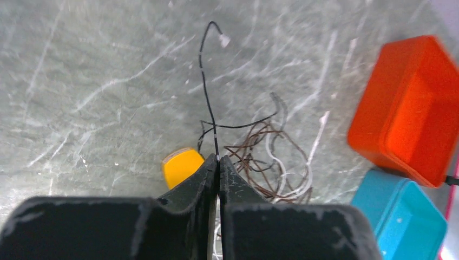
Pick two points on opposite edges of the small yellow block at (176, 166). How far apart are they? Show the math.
Real size ~ 3.9 cm
Endpoints: (164, 176), (197, 152)
Size in the image = sqrt((197 - 164)**2 + (176 - 152)**2) = 41 px
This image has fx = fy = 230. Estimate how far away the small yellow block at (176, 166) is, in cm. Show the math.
Depth = focal length * real size / size in the image = 230 * 3.9 / 41 = 21.9 cm
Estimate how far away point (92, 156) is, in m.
0.209
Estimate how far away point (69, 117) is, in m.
0.198
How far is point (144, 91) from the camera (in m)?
0.222
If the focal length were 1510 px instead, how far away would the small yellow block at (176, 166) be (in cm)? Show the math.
Depth = focal length * real size / size in the image = 1510 * 3.9 / 41 = 143.6 cm
